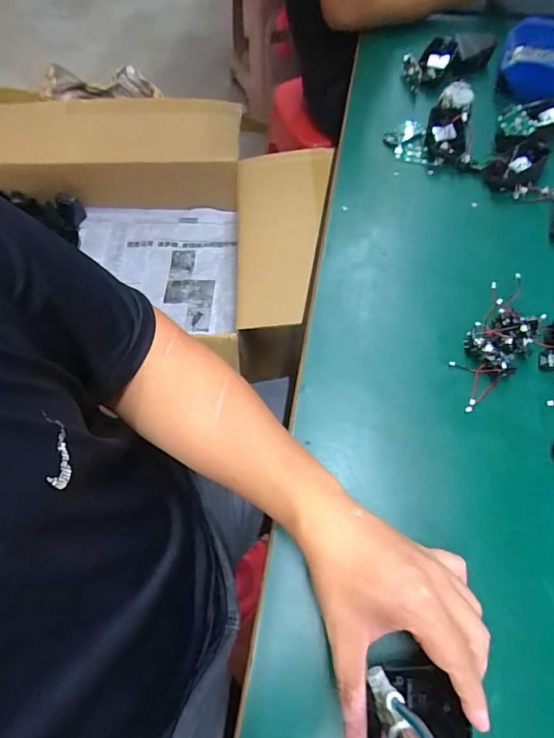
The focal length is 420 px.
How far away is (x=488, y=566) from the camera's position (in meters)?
0.355

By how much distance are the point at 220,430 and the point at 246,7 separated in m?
1.414

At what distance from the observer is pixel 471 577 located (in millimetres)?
358

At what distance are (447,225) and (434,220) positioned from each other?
17mm

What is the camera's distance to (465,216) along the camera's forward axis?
1.604 feet

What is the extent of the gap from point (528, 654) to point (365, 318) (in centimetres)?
31.5

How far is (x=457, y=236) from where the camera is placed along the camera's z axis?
481 mm

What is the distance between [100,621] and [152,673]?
98mm

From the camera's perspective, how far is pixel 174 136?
809mm

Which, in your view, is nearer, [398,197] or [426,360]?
[426,360]

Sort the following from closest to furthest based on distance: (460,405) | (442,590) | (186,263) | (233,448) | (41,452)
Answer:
(41,452), (442,590), (233,448), (460,405), (186,263)

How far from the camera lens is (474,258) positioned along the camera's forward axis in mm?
465

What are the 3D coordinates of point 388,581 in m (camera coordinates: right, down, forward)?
(0.075, 0.141, 0.288)

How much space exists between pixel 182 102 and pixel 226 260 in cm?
29.7

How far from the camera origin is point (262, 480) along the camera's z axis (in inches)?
13.21

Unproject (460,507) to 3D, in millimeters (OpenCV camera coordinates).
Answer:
(162, 121, 373)

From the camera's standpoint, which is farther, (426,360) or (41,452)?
(426,360)

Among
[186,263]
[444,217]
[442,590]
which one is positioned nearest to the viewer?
[442,590]

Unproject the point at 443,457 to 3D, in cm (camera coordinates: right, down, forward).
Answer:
(15.5, 8.1, 39.1)

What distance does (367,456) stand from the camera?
0.397 meters

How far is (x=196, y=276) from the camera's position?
0.788 m

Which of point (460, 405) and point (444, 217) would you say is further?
point (444, 217)

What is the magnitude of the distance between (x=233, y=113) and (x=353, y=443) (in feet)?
2.255
